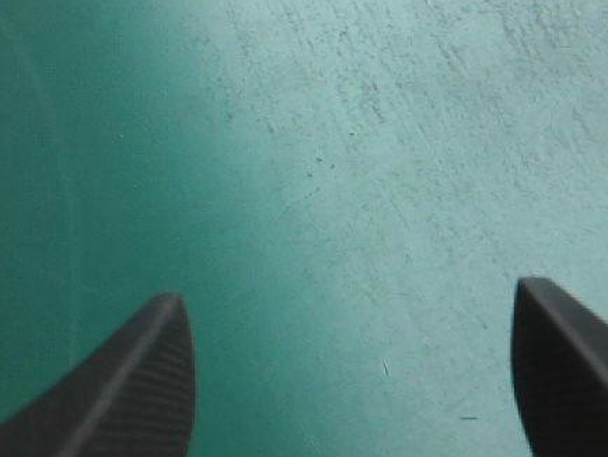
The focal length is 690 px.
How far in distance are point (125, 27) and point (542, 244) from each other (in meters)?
0.37

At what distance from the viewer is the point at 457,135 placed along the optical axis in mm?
467

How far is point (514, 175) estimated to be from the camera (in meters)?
0.45

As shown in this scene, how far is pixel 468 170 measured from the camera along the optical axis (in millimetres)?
454

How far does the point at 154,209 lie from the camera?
0.48 metres

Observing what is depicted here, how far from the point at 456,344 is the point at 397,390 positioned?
0.141 ft

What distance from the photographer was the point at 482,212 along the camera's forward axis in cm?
43.9

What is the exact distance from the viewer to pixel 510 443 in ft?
1.25

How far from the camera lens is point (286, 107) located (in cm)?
49.9

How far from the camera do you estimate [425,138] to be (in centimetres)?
47.0

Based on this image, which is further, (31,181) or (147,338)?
(31,181)

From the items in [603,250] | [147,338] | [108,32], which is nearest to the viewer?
[147,338]

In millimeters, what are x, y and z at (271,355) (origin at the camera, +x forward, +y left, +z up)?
(423, 19, -74)

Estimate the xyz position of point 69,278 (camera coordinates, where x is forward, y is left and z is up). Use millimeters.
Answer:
(468, 152, -31)

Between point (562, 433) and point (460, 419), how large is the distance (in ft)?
1.00

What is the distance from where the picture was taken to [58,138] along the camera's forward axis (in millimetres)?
520

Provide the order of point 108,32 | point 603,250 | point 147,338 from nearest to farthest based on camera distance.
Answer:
point 147,338 → point 603,250 → point 108,32

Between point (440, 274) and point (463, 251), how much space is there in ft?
0.07

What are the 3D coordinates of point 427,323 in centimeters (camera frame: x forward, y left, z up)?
(41.5, -7.3, -5.6)

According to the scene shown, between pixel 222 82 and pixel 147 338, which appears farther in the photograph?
pixel 222 82

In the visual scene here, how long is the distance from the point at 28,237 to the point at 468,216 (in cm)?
29.5

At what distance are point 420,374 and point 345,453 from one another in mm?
59

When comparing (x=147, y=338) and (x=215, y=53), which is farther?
(x=215, y=53)
